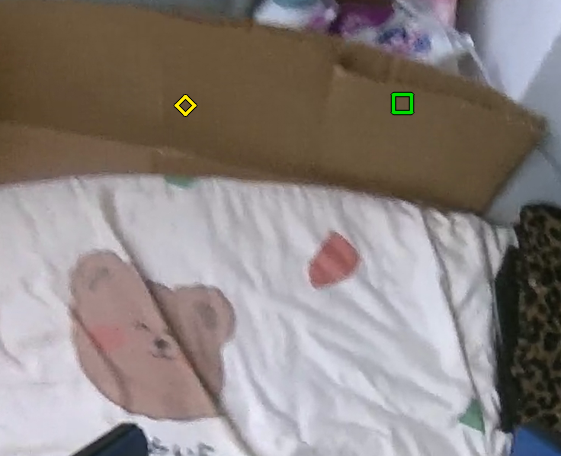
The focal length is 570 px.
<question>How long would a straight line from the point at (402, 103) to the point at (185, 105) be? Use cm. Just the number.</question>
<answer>27.0</answer>
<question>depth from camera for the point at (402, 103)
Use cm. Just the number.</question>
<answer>57.0</answer>
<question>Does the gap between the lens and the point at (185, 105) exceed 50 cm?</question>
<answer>yes</answer>
